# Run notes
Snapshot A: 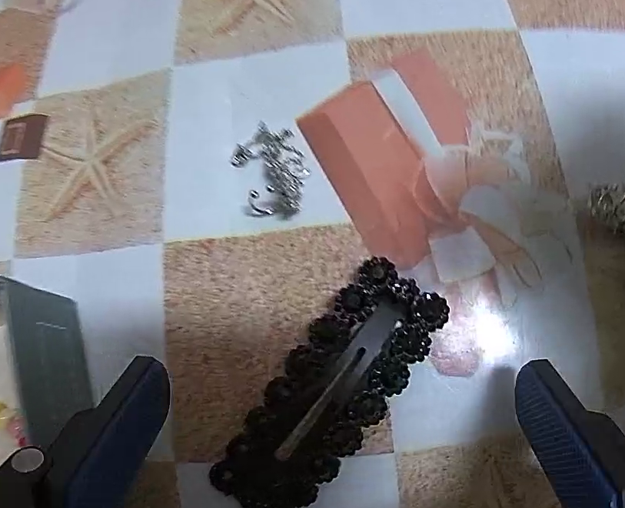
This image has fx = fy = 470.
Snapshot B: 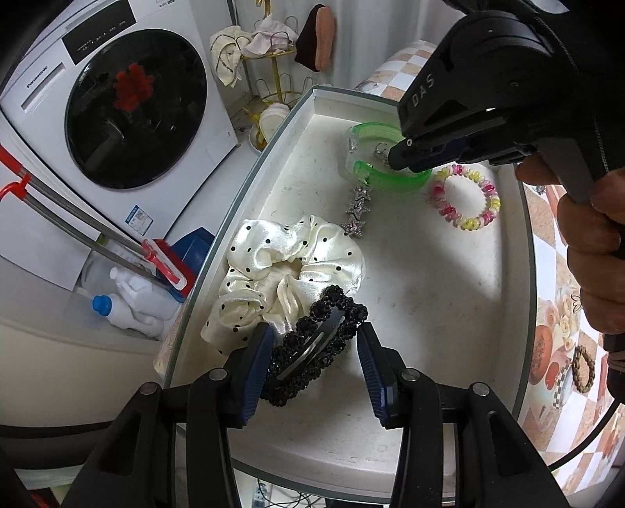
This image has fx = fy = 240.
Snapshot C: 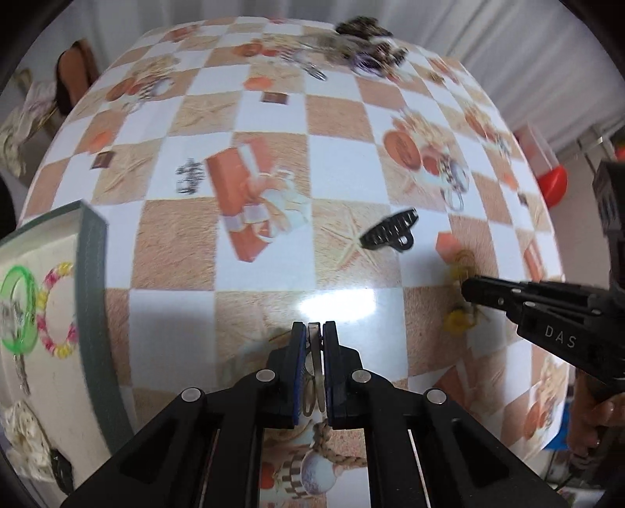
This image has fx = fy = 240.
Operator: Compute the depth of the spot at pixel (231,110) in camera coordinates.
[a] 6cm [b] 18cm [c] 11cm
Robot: [b] 18cm
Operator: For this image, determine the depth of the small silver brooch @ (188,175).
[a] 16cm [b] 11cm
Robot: [a] 16cm
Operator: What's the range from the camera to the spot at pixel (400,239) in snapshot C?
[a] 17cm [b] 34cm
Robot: [a] 17cm
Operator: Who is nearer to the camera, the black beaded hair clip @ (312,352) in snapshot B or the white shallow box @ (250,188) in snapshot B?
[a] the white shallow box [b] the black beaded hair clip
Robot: [b] the black beaded hair clip
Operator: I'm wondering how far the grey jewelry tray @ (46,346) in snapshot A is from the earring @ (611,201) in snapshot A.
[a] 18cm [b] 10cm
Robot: [a] 18cm
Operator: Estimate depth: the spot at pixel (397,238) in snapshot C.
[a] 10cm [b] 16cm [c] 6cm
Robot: [b] 16cm
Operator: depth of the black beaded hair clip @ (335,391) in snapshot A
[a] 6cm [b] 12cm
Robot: [b] 12cm
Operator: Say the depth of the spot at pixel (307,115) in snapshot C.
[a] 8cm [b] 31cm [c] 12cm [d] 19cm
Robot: [d] 19cm
